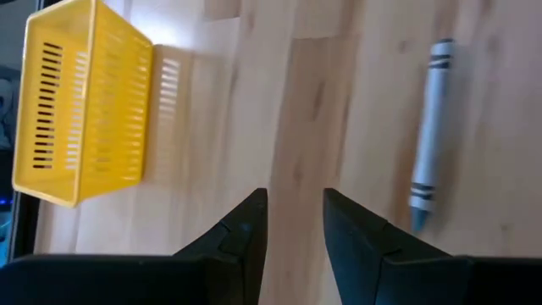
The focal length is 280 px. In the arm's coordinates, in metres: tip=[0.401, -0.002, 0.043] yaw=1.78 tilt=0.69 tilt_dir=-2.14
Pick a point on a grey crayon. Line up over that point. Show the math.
Grey crayon: at (429, 134)
Where the gripper would land: (338, 197)
Offset right in the image ≈ 0.047 m
Offset up in the image ≈ 0.030 m
Image right, in the arm's axes = (cos(yaw), sin(yaw)) = (cos(1.78), sin(1.78)) = (-0.208, 0.978)
Image up, in the arm's axes = (-sin(yaw), cos(yaw)) = (-0.978, -0.208)
Move = offset right × image right + offset up × image up = 0.047 × (-0.208, 0.978) + 0.030 × (-0.978, -0.208) = (-0.039, 0.040) m
Target = tip + move = (0.401, -0.002) + (-0.039, 0.040) = (0.362, 0.038) m
Length of the move = √((-0.039)² + 0.040²) = 0.056 m
Lined up before moving (within 0.02 m)? 0.056 ≥ 0.02, so no
